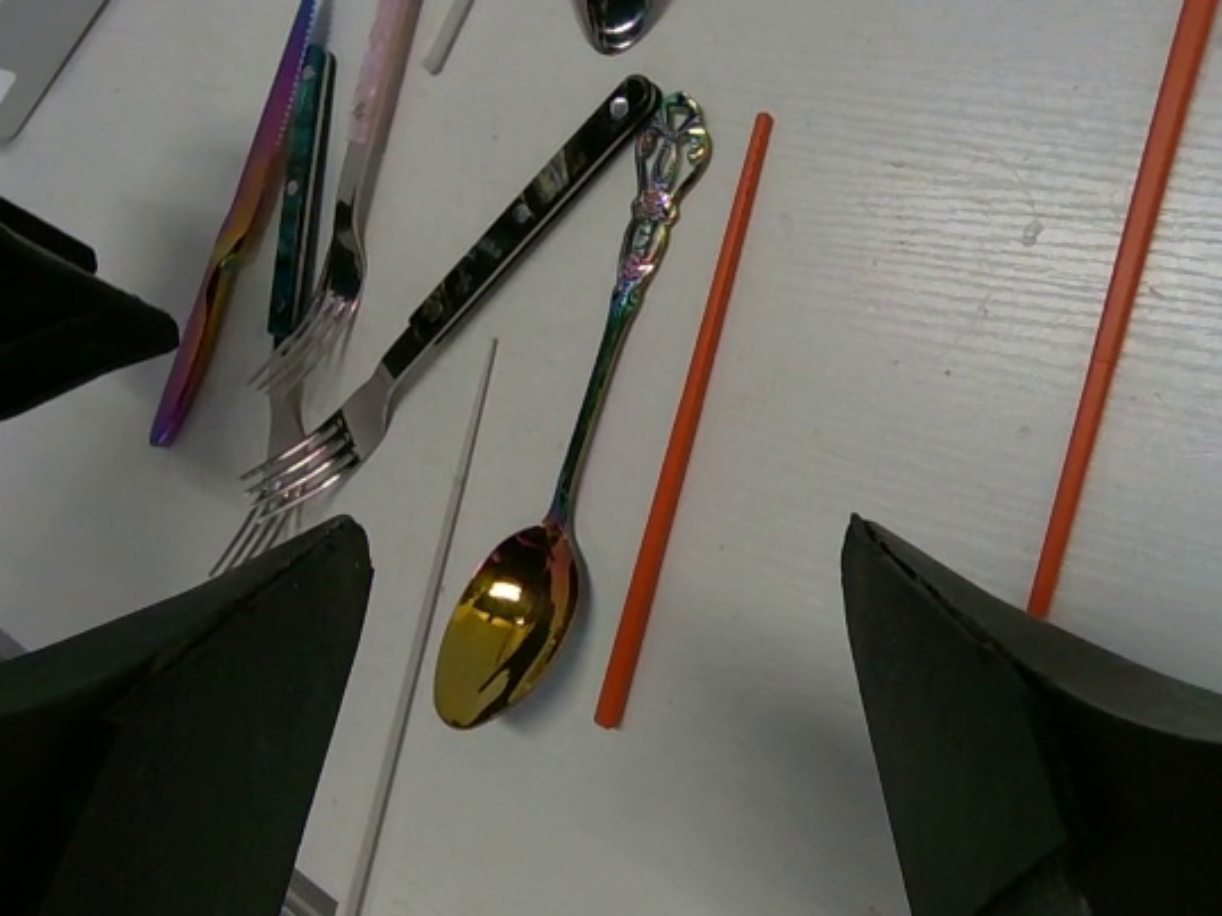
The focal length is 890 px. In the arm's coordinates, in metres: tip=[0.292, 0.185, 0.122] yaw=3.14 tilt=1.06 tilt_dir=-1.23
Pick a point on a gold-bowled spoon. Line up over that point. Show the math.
Gold-bowled spoon: pixel (518, 606)
Where the gripper would land: (829, 527)
Offset right in the picture: about -0.089 m
Offset up in the picture: about -0.024 m
Picture right, in the arm's axes = (cos(yaw), sin(yaw)) = (cos(3.14), sin(3.14)) = (-1.000, 0.002)
Picture up, in the arm's axes = (-sin(yaw), cos(yaw)) = (-0.002, -1.000)
Move = offset right * picture right + offset up * picture up = -0.089 * (-1.000, 0.002) + (-0.024) * (-0.002, -1.000) = (0.089, 0.024) m
Target = tip + move = (0.292, 0.185) + (0.089, 0.024) = (0.381, 0.209) m
Distance to move = sqrt(0.089^2 + 0.024^2) = 0.092 m
Lined up already (within 0.02 m)? 0.092 >= 0.02, so no
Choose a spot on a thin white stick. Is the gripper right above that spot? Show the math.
Thin white stick: pixel (348, 912)
Where the gripper would land: (829, 527)
Offset right in the picture: about -0.190 m
Offset up in the picture: about -0.147 m
Picture right, in the arm's axes = (cos(yaw), sin(yaw)) = (cos(3.14), sin(3.14)) = (-1.000, 0.002)
Picture up, in the arm's axes = (-sin(yaw), cos(yaw)) = (-0.002, -1.000)
Move = offset right * picture right + offset up * picture up = -0.190 * (-1.000, 0.002) + (-0.147) * (-0.002, -1.000) = (0.190, 0.147) m
Target = tip + move = (0.292, 0.185) + (0.190, 0.147) = (0.482, 0.332) m
Distance to move = sqrt(0.190^2 + 0.147^2) = 0.240 m
Lined up (within 0.02 m)? 0.240 >= 0.02, so no
